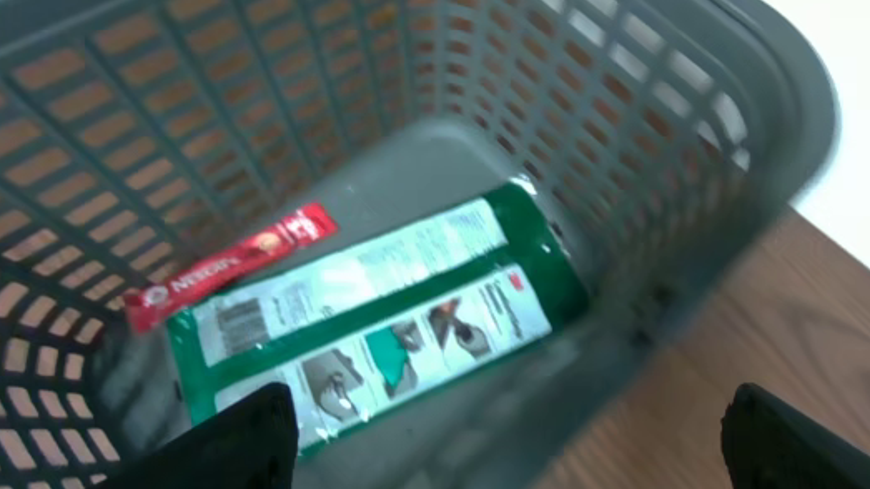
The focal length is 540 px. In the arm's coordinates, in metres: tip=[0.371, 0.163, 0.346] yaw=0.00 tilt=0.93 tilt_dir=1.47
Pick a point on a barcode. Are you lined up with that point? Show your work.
Barcode: at (242, 325)
Going straight down, the gripper lands at: (469, 453)
Gap right in the image ~ -0.160 m
Gap up in the image ~ 0.099 m
Image right, in the arm's axes = (cos(yaw), sin(yaw)) = (cos(0.00), sin(0.00)) = (1.000, 0.000)
Image up, in the arm's axes = (-sin(yaw), cos(yaw)) = (0.000, 1.000)
Move = gap right * image right + gap up * image up = -0.160 * (1.000, 0.000) + 0.099 * (0.000, 1.000) = (-0.160, 0.099) m
Goal = tip + move = (0.371, 0.163) + (-0.160, 0.099) = (0.211, 0.262) m
Distance to move = sqrt((-0.160)**2 + 0.099**2) = 0.188 m
Lined up (within 0.02 m)? 0.188 >= 0.02, so no
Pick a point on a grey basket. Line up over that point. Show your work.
Grey basket: at (365, 67)
Going straight down, the gripper lands at: (469, 453)
Gap right in the image ~ -0.084 m
Gap up in the image ~ 0.276 m
Image right, in the arm's axes = (cos(yaw), sin(yaw)) = (cos(0.00), sin(0.00)) = (1.000, 0.000)
Image up, in the arm's axes = (-sin(yaw), cos(yaw)) = (0.000, 1.000)
Move = gap right * image right + gap up * image up = -0.084 * (1.000, 0.000) + 0.276 * (0.000, 1.000) = (-0.084, 0.276) m
Goal = tip + move = (0.371, 0.163) + (-0.084, 0.276) = (0.287, 0.439) m
Distance to move = sqrt((-0.084)**2 + 0.276**2) = 0.288 m
Already lined up (within 0.02 m)? 0.288 >= 0.02, so no
